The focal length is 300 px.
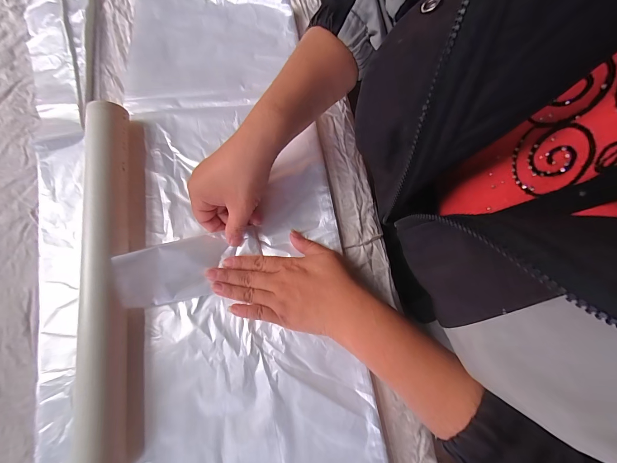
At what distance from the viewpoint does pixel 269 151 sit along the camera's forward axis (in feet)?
0.88

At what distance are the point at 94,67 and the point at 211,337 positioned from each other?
35.7 cm

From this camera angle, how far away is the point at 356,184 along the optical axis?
350 millimetres

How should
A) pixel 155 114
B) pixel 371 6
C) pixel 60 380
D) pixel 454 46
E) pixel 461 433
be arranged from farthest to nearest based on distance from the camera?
1. pixel 155 114
2. pixel 60 380
3. pixel 371 6
4. pixel 461 433
5. pixel 454 46

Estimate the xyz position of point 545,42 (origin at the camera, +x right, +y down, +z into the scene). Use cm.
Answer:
(10.4, -8.3, 13.1)

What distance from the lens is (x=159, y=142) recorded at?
0.34 metres

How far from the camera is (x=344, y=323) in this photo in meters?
0.26

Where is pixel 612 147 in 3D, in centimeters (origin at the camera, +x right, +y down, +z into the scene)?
(15.9, -4.4, 15.7)

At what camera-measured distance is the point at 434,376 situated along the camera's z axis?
9.11 inches

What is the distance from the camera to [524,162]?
189 mm

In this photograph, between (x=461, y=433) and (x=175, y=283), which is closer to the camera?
(x=461, y=433)

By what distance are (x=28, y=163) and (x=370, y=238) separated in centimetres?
39.9

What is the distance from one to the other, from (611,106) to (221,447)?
382mm

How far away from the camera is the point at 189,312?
30.5cm

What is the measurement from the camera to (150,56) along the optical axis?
36.5 centimetres

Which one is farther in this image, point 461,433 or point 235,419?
point 235,419

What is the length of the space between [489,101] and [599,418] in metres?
0.17

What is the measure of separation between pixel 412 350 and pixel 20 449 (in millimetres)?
374

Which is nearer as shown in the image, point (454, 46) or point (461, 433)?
point (454, 46)

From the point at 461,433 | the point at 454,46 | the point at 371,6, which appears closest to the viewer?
the point at 454,46

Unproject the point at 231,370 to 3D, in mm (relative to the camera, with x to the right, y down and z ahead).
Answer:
(-75, 136, 293)

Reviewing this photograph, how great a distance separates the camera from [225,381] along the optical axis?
0.956ft

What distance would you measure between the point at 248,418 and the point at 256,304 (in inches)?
4.20
